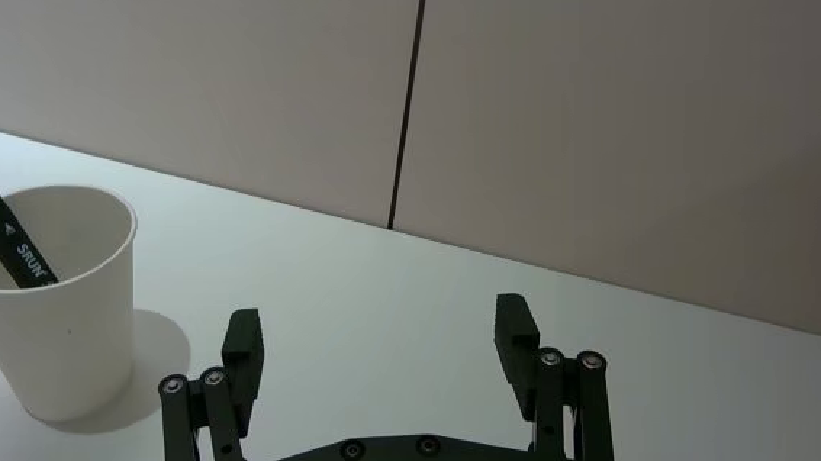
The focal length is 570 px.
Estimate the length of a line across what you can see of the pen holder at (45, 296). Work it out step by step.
Physical size ≈ 12.7 cm
Edge pixels: (8, 196), (124, 383)
Apparent size = √((124 − 8)² + (383 − 196)²) = 220 px
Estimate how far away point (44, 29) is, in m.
0.506
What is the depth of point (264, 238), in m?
0.479
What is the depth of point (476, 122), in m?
0.431
